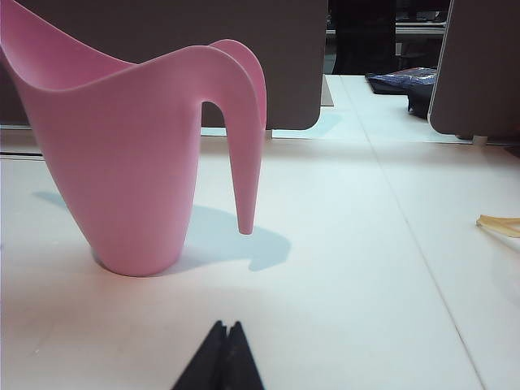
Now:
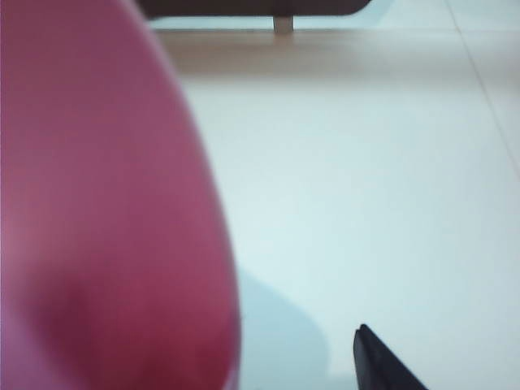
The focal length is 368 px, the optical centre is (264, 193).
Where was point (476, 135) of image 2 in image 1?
[373, 180]
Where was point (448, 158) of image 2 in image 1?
[357, 188]
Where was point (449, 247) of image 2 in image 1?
[354, 218]
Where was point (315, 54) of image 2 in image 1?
[285, 147]
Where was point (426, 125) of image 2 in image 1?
[346, 176]
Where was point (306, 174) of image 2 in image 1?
[280, 192]
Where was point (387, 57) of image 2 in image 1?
[326, 150]
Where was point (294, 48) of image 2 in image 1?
[272, 144]
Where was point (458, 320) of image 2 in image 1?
[356, 240]
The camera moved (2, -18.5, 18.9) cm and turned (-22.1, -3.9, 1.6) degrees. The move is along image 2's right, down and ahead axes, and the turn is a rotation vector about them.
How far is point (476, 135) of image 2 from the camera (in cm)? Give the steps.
In image 1: (373, 180)
Lens distortion: small
Corrected for the turn = (373, 180) rotated by (22.1, 3.9, -1.6) degrees = (411, 22)
Disparity in y = 22 − 135 = -113 px
Pixels from centre = 22 − 193 = -171 px
Depth = (focal length × move down − pixels from centre × move ahead) / disparity = (368 × (-18.5) − (-171) × 18.9) / (-113) = (-6808 − (-3231.9)) / (-113) = -3576.1 / (-113) = 31.6 cm
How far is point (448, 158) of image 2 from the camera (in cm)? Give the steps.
In image 1: (357, 188)
Lens distortion: small
Corrected for the turn = (357, 188) rotated by (22.1, 3.9, -1.6) degrees = (392, 32)
Disparity in y = 32 − 158 = -126 px
Pixels from centre = 32 − 193 = -161 px
Depth = (focal length × move down − pixels from centre × move ahead) / disparity = (368 × (-18.5) − (-161) × 18.9) / (-126) = (-6808 − (-3042.9)) / (-126) = -3765.1 / (-126) = 29.9 cm
